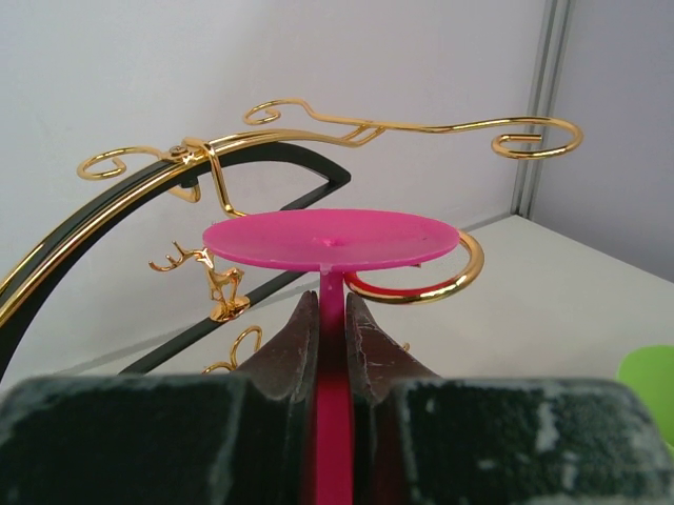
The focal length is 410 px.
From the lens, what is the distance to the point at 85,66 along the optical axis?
14.70 inches

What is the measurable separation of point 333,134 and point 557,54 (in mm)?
403

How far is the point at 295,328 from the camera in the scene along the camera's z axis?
0.355 ft

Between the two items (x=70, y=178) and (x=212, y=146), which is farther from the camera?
(x=70, y=178)

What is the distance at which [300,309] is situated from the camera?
125mm

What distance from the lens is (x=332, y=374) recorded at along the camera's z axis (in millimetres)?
110

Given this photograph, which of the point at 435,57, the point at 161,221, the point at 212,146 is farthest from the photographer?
the point at 435,57

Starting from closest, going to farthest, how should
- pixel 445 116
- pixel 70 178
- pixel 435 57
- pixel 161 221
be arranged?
pixel 70 178
pixel 161 221
pixel 435 57
pixel 445 116

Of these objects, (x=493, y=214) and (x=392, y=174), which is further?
(x=493, y=214)

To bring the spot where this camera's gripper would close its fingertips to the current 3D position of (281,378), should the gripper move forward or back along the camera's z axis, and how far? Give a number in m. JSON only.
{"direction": "back", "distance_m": 0.074}

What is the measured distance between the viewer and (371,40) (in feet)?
1.644

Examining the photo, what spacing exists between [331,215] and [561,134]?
2.228 feet

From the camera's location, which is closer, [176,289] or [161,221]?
[161,221]

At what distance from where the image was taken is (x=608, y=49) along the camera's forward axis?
0.585 metres

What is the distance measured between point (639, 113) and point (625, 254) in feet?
0.707

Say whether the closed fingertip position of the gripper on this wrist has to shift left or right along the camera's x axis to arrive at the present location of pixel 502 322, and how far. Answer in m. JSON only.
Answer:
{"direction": "right", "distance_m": 0.203}

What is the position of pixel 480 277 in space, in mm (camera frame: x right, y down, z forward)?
(203, 35, 591)

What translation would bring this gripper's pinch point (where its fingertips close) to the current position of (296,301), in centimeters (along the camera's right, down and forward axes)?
(-5.8, 4.8, 41.6)

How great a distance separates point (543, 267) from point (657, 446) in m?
0.632

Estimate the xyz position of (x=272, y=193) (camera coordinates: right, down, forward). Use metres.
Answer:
(-0.087, -0.077, 0.525)

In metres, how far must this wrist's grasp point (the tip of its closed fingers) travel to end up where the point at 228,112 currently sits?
0.373

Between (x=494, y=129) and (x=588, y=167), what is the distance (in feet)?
0.534

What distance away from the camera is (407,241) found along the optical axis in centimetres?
11.9

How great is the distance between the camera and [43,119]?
37.5cm

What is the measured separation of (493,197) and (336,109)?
1.234 feet

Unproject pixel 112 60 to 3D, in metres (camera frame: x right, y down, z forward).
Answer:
(-0.215, -0.181, 0.381)

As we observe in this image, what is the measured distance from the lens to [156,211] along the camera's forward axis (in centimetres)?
46.3
